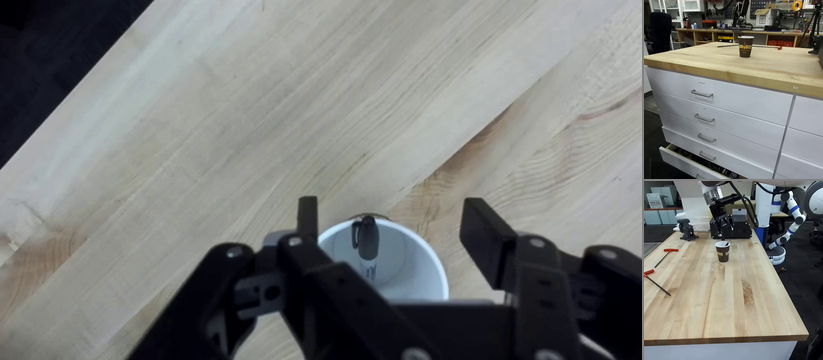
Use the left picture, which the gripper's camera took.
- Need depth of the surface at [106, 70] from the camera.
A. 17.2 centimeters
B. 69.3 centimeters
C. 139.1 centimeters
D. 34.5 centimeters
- D
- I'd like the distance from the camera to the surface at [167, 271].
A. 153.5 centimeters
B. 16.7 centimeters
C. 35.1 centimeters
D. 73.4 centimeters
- C
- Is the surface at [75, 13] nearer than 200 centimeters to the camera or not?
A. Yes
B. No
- A
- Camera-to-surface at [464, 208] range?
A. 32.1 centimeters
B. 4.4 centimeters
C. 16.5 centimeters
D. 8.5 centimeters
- C
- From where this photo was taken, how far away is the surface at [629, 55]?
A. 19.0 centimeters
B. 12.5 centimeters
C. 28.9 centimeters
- C
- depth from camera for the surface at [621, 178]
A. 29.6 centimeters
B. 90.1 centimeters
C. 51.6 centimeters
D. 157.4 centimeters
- A
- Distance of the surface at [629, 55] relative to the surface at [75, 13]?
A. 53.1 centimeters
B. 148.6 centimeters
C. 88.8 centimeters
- B
